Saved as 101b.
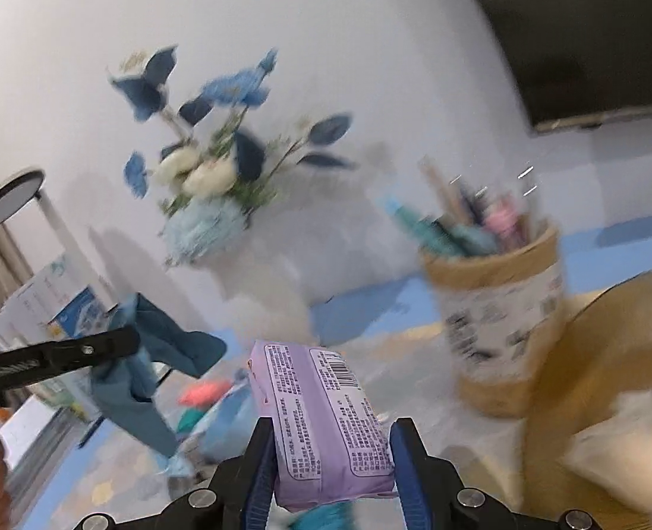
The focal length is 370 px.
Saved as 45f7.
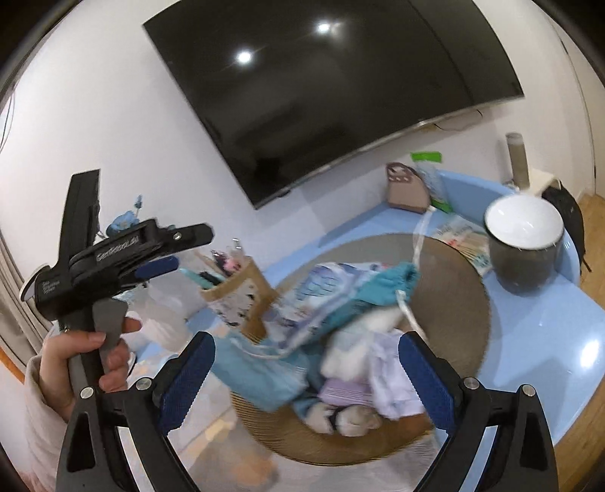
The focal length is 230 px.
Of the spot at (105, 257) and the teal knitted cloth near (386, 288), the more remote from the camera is the teal knitted cloth near (386, 288).
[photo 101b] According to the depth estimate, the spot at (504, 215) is 22.6 cm from the camera.
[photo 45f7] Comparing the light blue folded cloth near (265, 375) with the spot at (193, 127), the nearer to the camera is the light blue folded cloth near (265, 375).
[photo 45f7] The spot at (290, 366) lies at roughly 20.7 cm from the camera.
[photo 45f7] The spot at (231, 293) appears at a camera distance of 30.5 cm.
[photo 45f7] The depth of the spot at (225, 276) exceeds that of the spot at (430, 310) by 10.9 cm.
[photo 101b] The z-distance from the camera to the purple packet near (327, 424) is 12.0 cm.
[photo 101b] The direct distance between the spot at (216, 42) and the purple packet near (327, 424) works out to 48.6 cm.
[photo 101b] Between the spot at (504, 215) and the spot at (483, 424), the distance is 15.0 cm.
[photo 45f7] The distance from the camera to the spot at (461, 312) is 18.1 cm.
